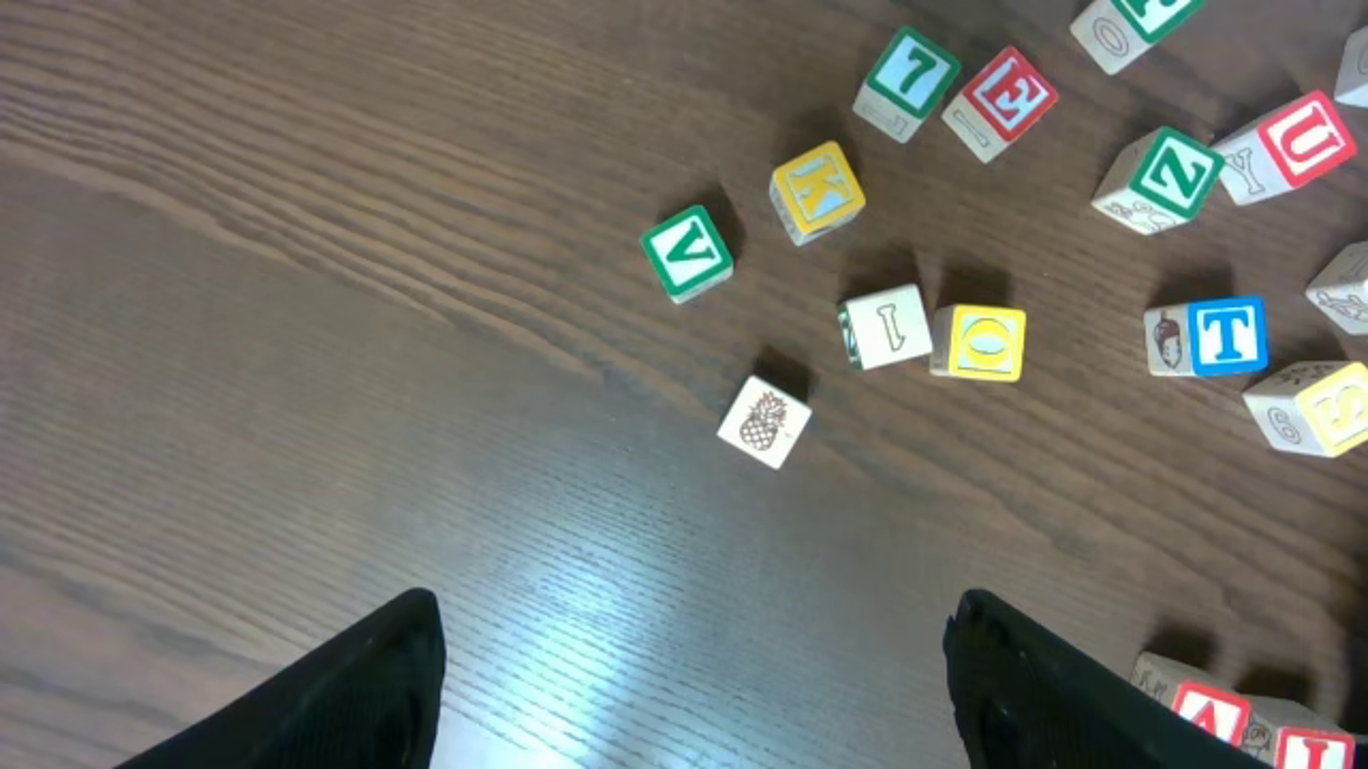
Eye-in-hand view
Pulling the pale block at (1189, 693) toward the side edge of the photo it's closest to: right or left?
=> Right
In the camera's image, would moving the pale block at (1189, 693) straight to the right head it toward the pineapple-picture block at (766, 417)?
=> No
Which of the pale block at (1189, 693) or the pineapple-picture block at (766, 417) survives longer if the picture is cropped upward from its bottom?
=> The pineapple-picture block
